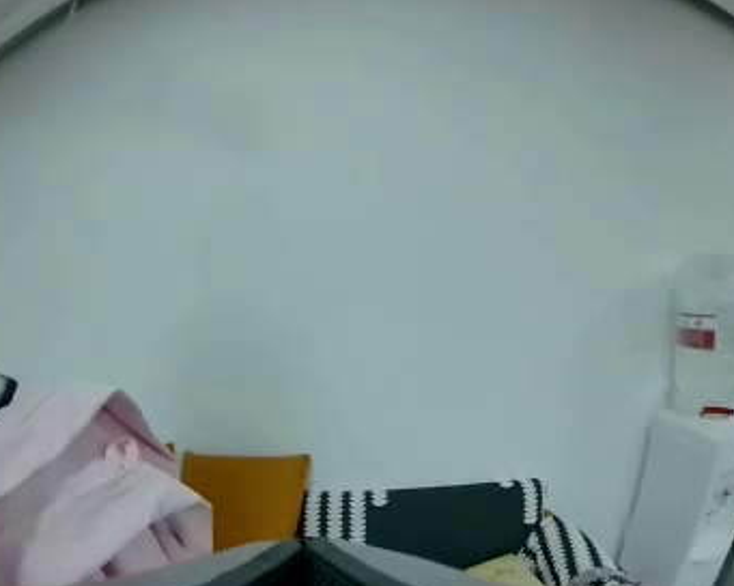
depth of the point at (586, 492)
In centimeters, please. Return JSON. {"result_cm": 90.8}
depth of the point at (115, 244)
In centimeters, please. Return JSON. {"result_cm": 94.1}
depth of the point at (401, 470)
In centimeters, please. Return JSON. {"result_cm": 90.0}
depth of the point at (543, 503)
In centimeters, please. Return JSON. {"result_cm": 85.9}
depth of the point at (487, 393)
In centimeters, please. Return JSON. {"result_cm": 94.2}
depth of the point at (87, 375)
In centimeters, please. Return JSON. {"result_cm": 88.8}
